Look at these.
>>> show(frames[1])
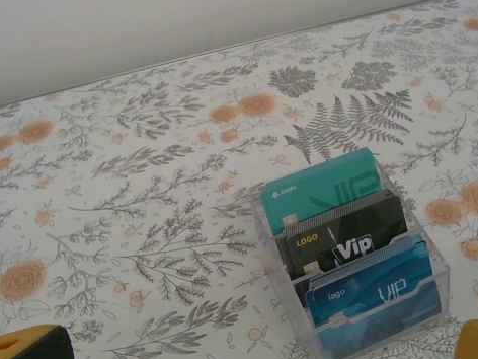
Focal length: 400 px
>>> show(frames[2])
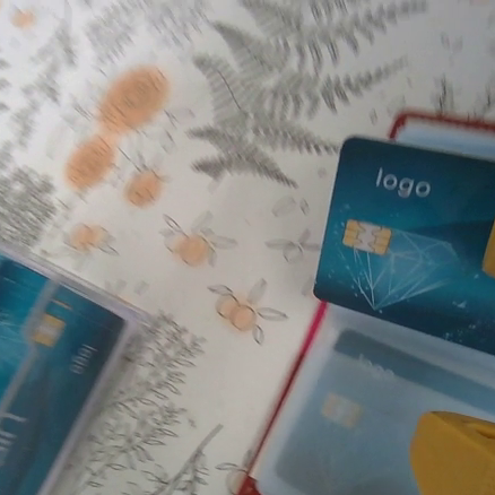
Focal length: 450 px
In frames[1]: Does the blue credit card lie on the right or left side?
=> right
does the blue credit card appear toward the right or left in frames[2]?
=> left
